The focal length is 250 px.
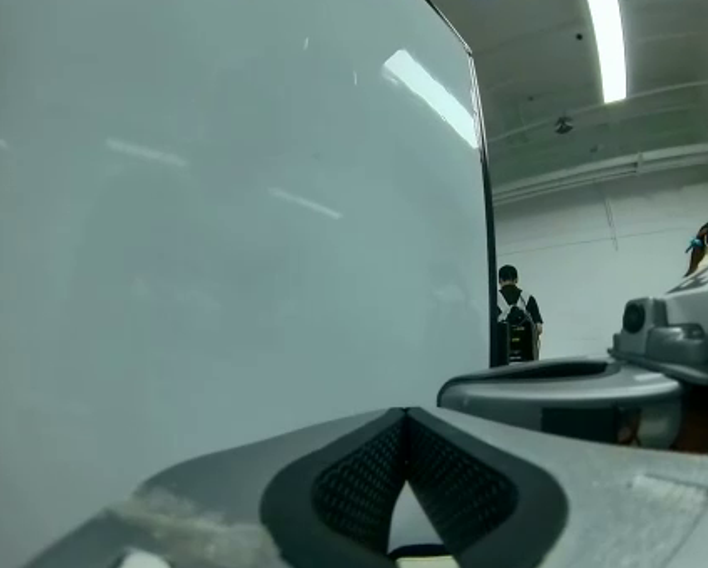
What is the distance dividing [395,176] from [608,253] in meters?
3.812

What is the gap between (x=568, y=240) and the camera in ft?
8.750

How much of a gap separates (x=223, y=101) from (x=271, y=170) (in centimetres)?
5.5

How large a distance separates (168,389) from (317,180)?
0.517ft

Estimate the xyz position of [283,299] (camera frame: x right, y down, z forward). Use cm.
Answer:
(-4.4, 0.9, 15.8)

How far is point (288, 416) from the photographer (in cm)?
15.4

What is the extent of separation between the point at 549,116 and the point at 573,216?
142.0 cm

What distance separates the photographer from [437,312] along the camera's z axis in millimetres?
245

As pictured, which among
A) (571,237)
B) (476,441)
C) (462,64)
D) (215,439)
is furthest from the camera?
(571,237)

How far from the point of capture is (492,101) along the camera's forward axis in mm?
2314

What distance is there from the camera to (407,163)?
0.230 meters

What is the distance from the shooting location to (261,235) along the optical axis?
15.1 cm

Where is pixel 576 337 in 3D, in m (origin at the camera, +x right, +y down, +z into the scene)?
(2.798, 0.723, 2.450)

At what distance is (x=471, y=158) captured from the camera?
302mm

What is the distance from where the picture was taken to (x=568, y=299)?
8.506ft

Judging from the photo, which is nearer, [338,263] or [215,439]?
[215,439]

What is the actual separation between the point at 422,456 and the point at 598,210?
4.121 meters

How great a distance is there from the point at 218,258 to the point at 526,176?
13.239 ft

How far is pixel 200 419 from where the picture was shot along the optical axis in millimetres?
123

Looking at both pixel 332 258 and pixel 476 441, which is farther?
pixel 332 258

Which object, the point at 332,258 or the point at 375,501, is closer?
the point at 375,501

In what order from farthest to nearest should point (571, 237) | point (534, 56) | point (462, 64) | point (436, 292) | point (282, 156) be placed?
point (571, 237) > point (534, 56) > point (462, 64) > point (436, 292) > point (282, 156)

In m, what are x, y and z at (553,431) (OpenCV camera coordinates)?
(0.075, 0.059, 0.072)
